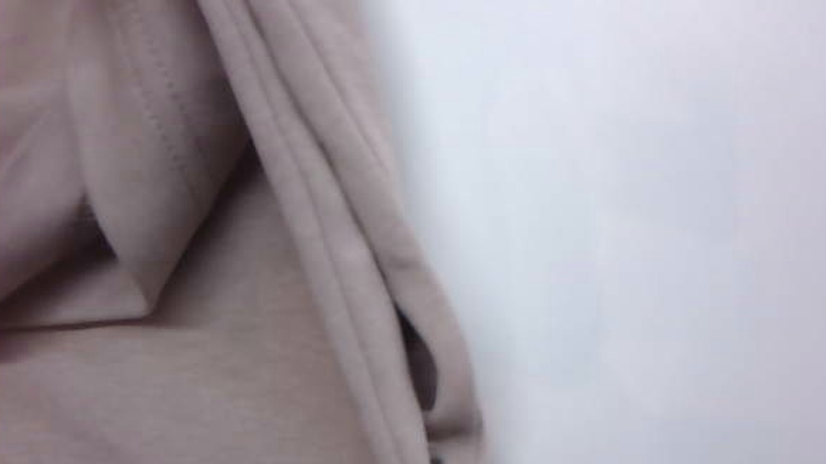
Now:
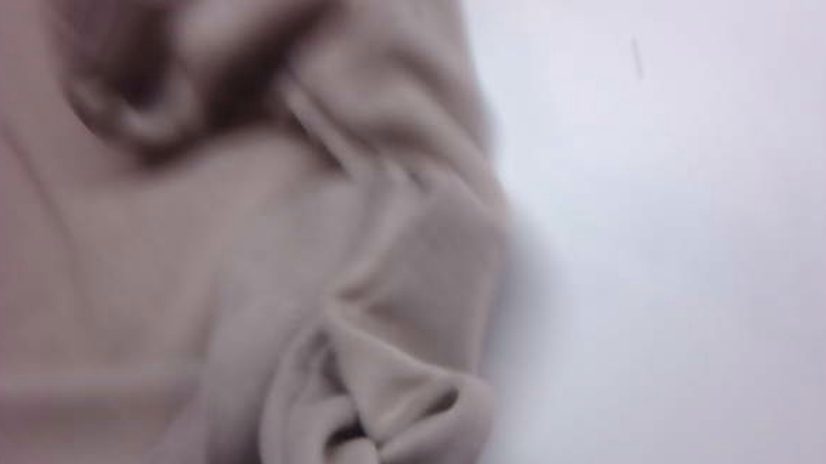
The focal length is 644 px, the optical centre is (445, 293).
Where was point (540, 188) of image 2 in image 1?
out of view
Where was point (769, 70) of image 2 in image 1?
out of view
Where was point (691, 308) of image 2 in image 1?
[544, 23]
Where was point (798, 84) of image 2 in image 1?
out of view
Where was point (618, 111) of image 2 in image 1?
out of view
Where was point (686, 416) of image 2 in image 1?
[537, 136]
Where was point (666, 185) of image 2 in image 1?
out of view
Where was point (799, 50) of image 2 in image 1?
out of view
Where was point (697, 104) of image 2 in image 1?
out of view
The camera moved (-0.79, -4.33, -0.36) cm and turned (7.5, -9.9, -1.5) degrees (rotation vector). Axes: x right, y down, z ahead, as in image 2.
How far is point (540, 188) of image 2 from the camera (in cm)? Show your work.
In image 1: out of view, so can't triangulate
Depth ≈ 16.4 cm
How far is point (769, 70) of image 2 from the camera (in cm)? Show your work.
In image 1: out of view, so can't triangulate
Depth ≈ 14.3 cm
